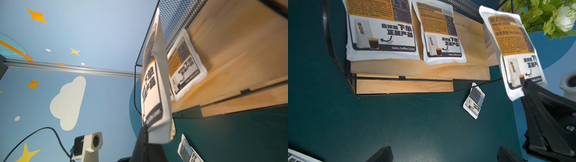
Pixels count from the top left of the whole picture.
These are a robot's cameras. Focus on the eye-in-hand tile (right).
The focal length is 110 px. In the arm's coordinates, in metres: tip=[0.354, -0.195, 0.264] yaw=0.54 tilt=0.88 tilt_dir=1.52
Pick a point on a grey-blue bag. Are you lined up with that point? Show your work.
Grey-blue bag: at (474, 102)
Spot straight below the gripper: (392, 121)
Offset right in the image ≈ 0.302 m
Offset up in the image ≈ 0.053 m
Image right, in the arm's axes = (cos(yaw), sin(yaw)) = (cos(0.54), sin(0.54)) = (0.858, 0.514)
Image up, in the arm's axes = (-sin(yaw), cos(yaw)) = (-0.514, 0.858)
Move = offset right × image right + offset up × image up = 0.302 × (0.858, 0.514) + 0.053 × (-0.514, 0.858) = (0.232, 0.201) m
Target = tip + move = (0.354, -0.195) + (0.232, 0.201) = (0.586, 0.006) m
Distance to move = √(0.232² + 0.201²) = 0.307 m
Lined up (within 0.02 m)? 0.307 ≥ 0.02, so no
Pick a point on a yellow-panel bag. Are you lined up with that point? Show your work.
Yellow-panel bag: at (514, 45)
Spot straight below the gripper: (392, 121)
Offset right in the image ≈ 0.095 m
Offset up in the image ≈ 0.105 m
Image right, in the arm's axes = (cos(yaw), sin(yaw)) = (cos(0.54), sin(0.54)) = (0.858, 0.514)
Image up, in the arm's axes = (-sin(yaw), cos(yaw)) = (-0.514, 0.858)
Move = offset right × image right + offset up × image up = 0.095 × (0.858, 0.514) + 0.105 × (-0.514, 0.858) = (0.028, 0.139) m
Target = tip + move = (0.354, -0.195) + (0.028, 0.139) = (0.382, -0.056) m
Distance to move = √(0.028² + 0.139²) = 0.142 m
Lined up (within 0.02 m)? 0.142 ≥ 0.02, so no
